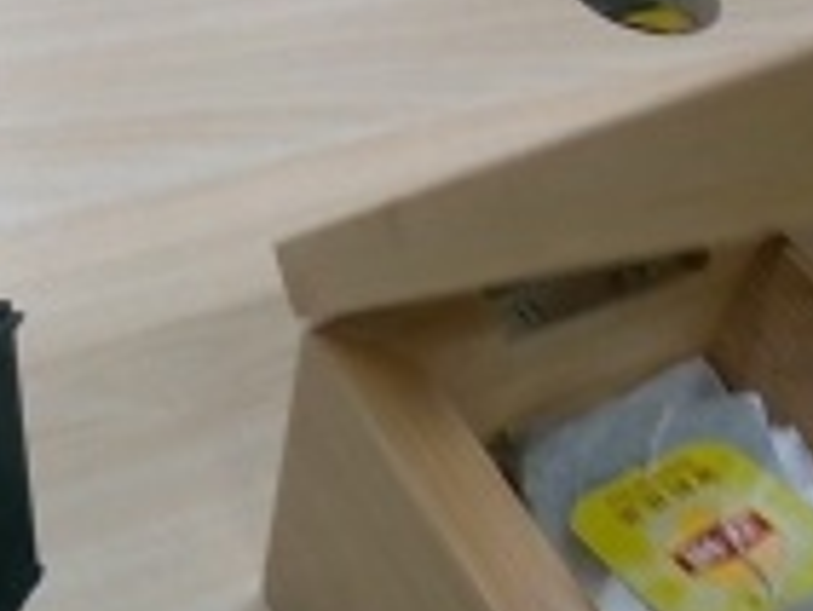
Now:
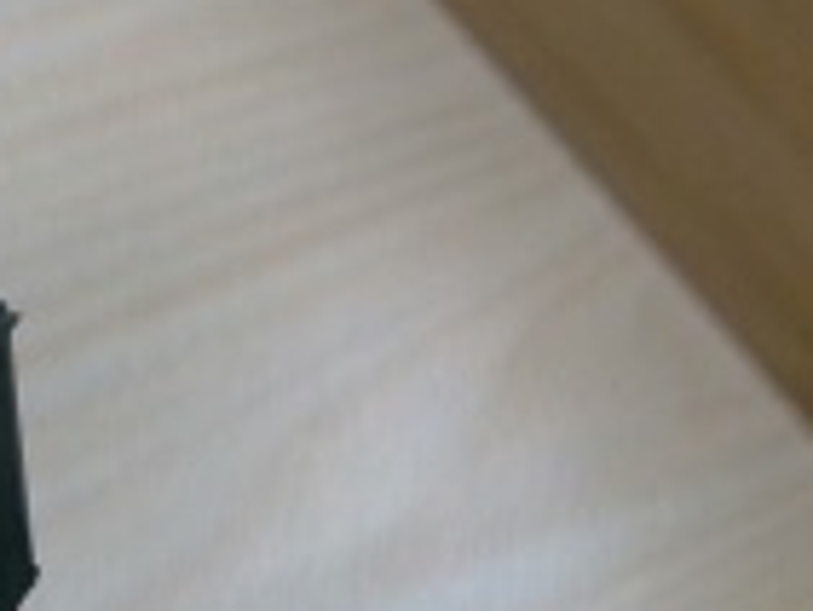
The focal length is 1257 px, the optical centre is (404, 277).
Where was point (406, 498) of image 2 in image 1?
out of view
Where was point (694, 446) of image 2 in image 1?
out of view
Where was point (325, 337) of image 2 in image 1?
out of view
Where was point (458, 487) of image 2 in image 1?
out of view
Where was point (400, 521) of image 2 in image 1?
out of view
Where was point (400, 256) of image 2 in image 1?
out of view
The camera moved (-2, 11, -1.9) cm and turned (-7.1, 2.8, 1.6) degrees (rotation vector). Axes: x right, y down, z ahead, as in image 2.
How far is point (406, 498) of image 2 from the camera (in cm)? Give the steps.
Match in image 1: out of view, so can't triangulate
Depth by eye ≈ 17.1 cm
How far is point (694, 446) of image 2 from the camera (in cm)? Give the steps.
Match in image 1: out of view, so can't triangulate
Depth by eye ≈ 18.5 cm
